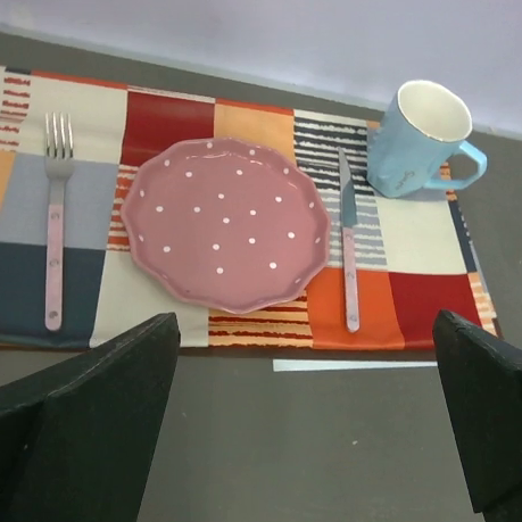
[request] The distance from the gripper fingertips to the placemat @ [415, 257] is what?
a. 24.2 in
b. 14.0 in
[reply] b. 14.0 in
